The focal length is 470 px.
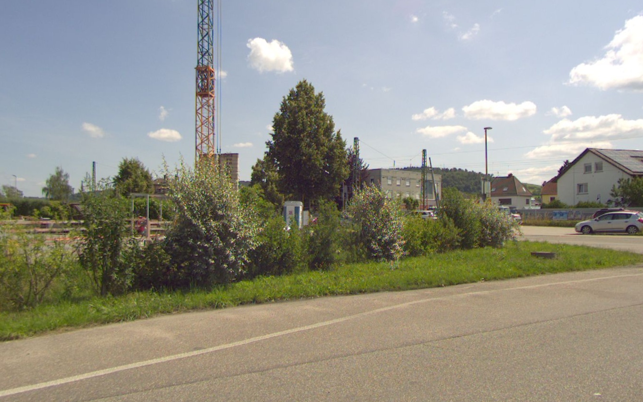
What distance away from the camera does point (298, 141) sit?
34.5m

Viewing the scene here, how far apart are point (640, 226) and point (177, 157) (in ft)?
106

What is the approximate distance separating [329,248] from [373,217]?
265cm

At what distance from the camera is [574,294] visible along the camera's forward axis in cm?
954

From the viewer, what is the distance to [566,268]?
14.1m

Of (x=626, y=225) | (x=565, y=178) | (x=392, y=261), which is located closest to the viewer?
(x=392, y=261)

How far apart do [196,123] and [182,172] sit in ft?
110

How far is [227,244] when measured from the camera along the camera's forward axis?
33.4 feet

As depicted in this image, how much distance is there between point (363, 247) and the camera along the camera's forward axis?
1522cm

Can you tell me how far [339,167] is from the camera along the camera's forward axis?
121 ft

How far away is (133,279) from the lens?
368 inches

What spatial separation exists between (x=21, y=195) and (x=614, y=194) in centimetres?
7076

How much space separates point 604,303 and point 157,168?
8828 mm

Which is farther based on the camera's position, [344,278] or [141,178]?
[141,178]

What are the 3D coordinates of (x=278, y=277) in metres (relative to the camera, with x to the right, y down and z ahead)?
(-1.04, 1.76, 11.14)

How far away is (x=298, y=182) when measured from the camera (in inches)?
1433

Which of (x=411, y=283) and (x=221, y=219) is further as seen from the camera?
(x=411, y=283)

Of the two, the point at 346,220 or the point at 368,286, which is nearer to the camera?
the point at 368,286

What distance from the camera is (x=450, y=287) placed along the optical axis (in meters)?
10.4

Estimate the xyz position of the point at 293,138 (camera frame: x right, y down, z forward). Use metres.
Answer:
(-2.08, -4.41, 34.46)

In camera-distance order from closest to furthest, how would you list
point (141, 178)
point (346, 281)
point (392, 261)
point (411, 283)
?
1. point (346, 281)
2. point (411, 283)
3. point (392, 261)
4. point (141, 178)

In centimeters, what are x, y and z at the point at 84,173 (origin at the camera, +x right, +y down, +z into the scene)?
(-462, -51, 896)

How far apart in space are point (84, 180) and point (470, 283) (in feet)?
28.3
